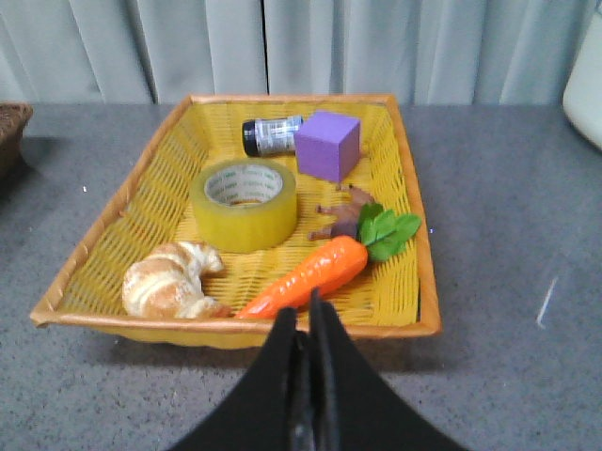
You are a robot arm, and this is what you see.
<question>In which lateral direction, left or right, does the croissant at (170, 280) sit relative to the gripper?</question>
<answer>Left</answer>
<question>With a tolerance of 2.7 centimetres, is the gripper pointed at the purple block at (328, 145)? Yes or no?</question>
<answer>No</answer>
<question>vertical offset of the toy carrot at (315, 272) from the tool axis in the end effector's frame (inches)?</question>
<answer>4.4 inches down</answer>
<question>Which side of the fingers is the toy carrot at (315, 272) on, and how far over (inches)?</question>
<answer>0.4 inches right</answer>
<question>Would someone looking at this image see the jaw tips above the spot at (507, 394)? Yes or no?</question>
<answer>Yes</answer>
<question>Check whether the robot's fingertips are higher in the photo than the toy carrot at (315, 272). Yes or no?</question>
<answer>No</answer>
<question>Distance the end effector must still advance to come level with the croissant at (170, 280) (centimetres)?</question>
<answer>~23.1 centimetres</answer>
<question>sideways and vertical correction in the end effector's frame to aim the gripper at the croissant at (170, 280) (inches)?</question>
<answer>4.2 inches left / 4.3 inches down</answer>
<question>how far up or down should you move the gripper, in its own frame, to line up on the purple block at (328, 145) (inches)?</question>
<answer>1.5 inches down</answer>
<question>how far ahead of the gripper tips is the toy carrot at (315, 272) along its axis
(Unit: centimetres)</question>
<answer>~25.2 centimetres</answer>
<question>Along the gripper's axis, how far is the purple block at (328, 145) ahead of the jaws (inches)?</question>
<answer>~16.6 inches</answer>
